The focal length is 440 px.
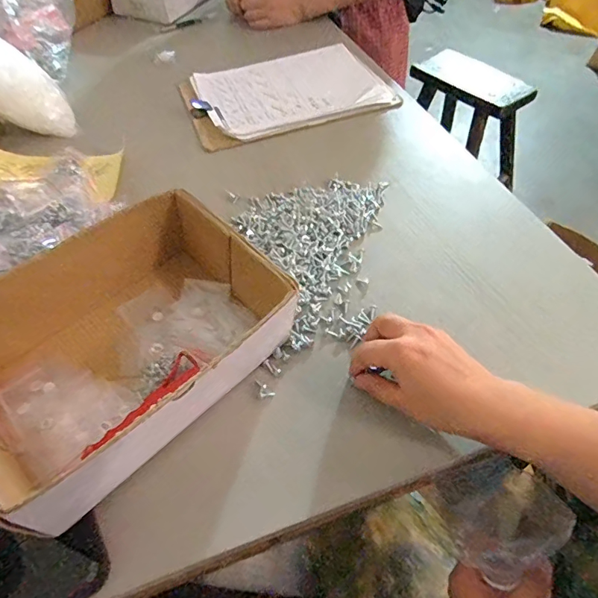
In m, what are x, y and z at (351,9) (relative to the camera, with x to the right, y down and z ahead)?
(0.113, -0.620, 0.943)

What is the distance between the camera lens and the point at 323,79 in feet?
2.471

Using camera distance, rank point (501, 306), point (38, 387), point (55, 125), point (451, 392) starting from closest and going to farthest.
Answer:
point (451, 392)
point (38, 387)
point (501, 306)
point (55, 125)

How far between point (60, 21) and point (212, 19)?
0.309 meters

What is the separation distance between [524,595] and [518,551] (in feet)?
0.098

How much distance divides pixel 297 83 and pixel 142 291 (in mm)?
501

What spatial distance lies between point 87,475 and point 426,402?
270 millimetres

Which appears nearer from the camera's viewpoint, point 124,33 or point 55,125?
point 55,125

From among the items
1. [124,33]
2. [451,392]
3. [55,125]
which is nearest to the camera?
[451,392]

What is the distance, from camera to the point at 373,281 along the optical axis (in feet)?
1.581

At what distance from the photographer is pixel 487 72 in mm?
1500

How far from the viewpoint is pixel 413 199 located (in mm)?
570

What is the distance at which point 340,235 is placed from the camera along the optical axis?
520mm

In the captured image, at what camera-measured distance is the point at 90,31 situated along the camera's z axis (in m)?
1.021

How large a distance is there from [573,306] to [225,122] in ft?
1.797

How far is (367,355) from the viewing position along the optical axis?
14.45 inches

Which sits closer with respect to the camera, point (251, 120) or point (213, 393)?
point (213, 393)

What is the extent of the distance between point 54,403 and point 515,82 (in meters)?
1.599

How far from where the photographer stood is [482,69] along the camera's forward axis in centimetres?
150.9

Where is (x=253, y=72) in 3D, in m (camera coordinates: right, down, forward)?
(-0.080, -0.402, 0.783)

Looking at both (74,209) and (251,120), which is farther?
(251,120)

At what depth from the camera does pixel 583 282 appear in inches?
18.18

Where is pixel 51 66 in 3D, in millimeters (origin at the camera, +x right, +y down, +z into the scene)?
(-455, -426, 809)
